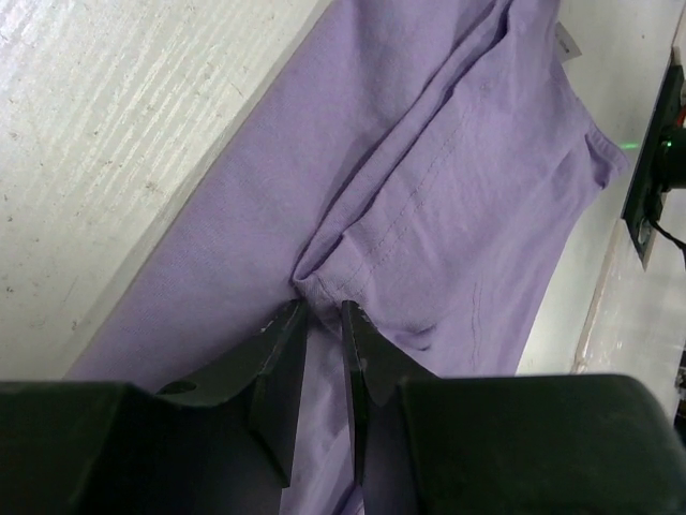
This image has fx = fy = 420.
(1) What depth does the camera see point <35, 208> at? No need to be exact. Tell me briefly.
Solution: 10 cm.
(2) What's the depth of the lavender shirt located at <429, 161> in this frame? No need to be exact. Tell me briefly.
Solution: Looks like 18 cm.
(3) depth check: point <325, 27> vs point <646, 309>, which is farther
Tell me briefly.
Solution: point <646, 309>
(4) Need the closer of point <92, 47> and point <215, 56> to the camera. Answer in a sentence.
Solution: Point <92, 47> is in front.
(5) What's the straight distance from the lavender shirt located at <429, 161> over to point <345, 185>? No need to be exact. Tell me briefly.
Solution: Estimated: 5 cm.
